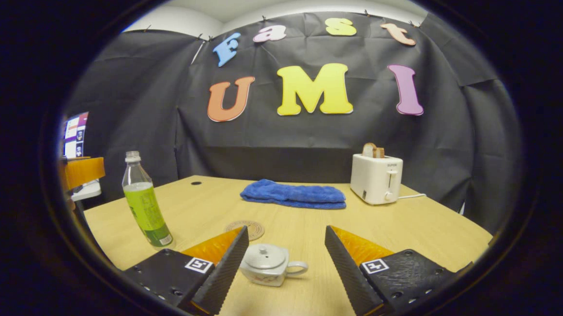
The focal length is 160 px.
So how far away from us is the white toaster in this picture?
39.8 centimeters
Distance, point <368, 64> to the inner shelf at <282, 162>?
not in frame
Give me the depth of point <382, 68>.
50.4 centimeters
Where in the image do you see the round coaster, and how far from the camera (in centimeters)?
<256, 230>, 31.4 centimeters
Point <192, 164> or point <338, 101>: which one is farther away from the camera?
point <192, 164>
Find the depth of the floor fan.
floor fan not visible
